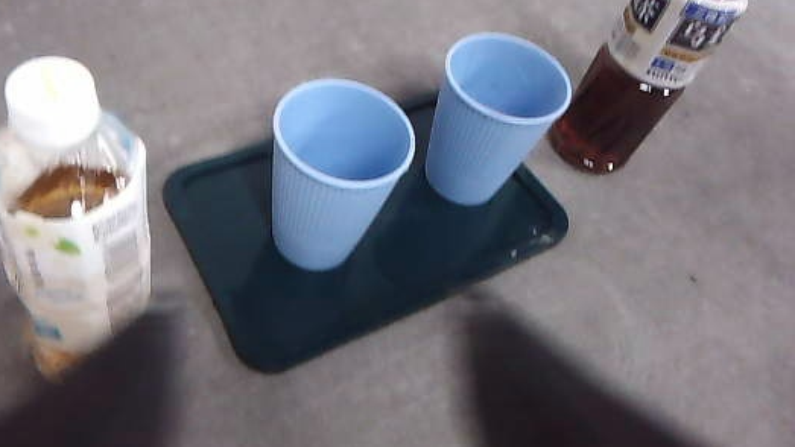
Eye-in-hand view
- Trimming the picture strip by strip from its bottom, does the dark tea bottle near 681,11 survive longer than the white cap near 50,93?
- Yes
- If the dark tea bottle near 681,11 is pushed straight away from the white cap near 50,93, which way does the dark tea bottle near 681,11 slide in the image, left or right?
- Right
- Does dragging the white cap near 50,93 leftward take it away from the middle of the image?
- Yes
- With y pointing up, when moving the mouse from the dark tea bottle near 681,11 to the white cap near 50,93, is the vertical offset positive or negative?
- Negative
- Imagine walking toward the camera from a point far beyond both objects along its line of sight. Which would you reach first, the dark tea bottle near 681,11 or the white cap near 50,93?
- The dark tea bottle
